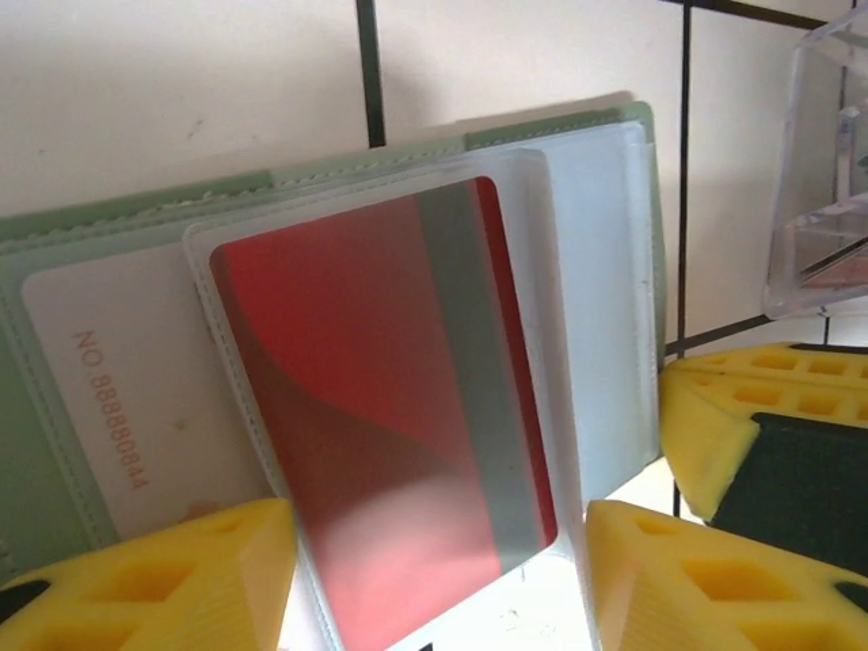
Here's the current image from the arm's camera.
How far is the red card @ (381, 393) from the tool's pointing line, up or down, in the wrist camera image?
up 1.5 cm
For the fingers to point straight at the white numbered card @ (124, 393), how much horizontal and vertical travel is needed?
left 5.1 cm; up 2.5 cm
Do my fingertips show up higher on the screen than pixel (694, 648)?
yes
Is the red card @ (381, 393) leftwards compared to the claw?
yes
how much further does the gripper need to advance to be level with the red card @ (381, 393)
1.8 cm
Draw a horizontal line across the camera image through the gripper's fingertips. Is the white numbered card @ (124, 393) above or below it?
above
